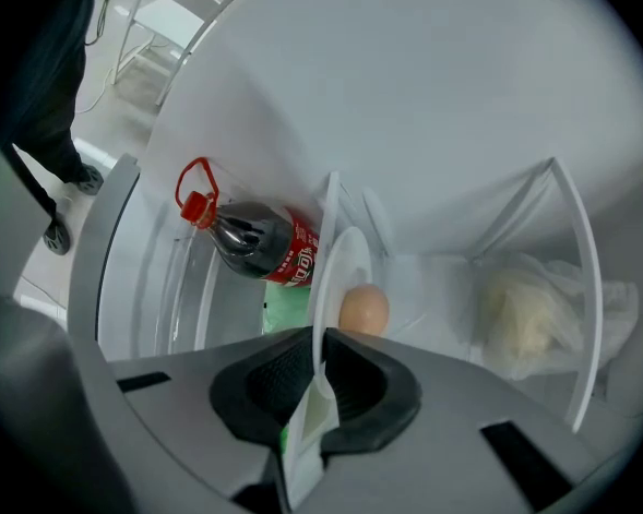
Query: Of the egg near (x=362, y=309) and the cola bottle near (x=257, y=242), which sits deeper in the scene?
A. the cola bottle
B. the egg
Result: A
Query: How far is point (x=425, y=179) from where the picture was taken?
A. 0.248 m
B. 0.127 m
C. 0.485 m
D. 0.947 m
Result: B
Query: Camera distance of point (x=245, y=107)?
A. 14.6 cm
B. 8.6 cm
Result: B
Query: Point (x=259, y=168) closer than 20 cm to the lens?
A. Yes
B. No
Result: A
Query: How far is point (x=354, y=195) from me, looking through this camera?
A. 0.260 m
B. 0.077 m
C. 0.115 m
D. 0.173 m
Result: D
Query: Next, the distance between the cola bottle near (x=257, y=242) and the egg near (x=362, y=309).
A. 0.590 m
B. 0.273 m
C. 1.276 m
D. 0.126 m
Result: D
